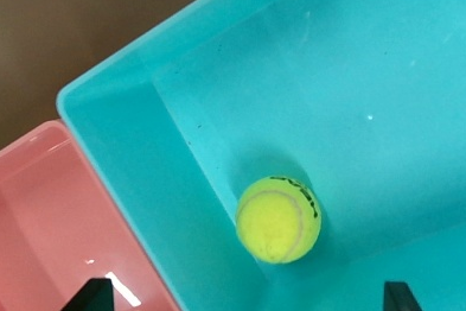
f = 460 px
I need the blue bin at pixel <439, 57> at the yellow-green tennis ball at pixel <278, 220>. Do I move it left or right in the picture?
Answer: Left
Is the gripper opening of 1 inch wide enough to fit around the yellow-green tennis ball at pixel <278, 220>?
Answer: No
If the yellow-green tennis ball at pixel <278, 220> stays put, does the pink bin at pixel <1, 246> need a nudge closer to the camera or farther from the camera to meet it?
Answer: Closer
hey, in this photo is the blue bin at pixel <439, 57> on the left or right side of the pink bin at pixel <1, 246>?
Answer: Right
